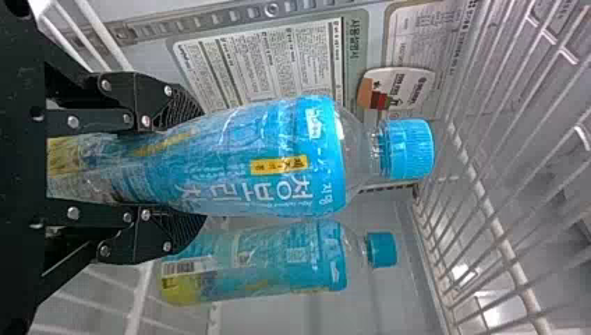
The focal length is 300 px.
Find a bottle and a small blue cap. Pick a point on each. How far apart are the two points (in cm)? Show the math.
Bottle: pixel (300, 257), depth ≈ 24.4 cm
Small blue cap: pixel (382, 254), depth ≈ 25.3 cm
Offset in the image plane ≈ 6.9 cm
Depth offset = 25.3 - 24.4 = 0.9 cm
Total distance = sqrt(offset in the image plane^2 + depth offset^2) = sqrt(6.9^2 + 0.9^2) = 7.0 cm
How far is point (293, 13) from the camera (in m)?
0.230
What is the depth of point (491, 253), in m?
0.255
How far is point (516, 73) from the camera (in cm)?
18.3
